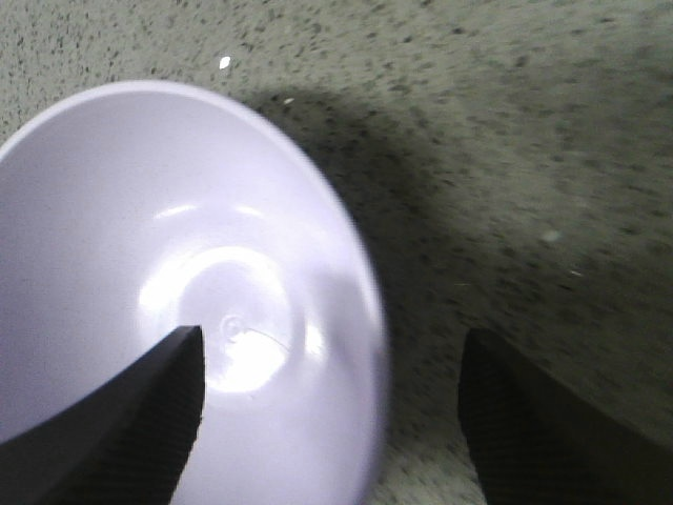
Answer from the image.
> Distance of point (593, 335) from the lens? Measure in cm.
15cm.
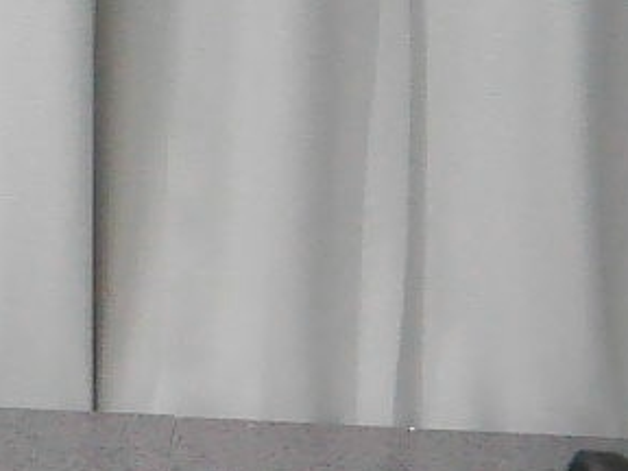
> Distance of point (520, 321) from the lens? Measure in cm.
85cm.
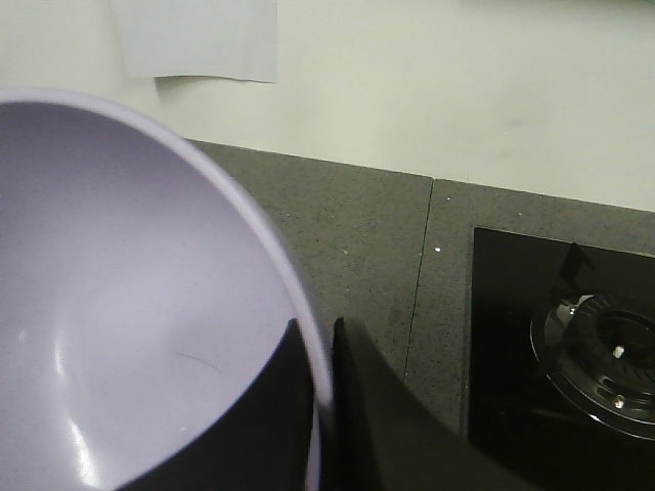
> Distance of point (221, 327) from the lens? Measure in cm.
15cm.
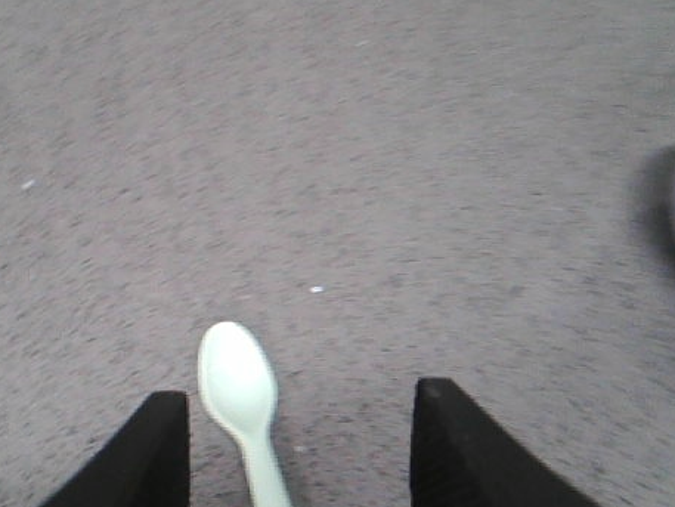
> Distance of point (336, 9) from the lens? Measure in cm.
49cm.
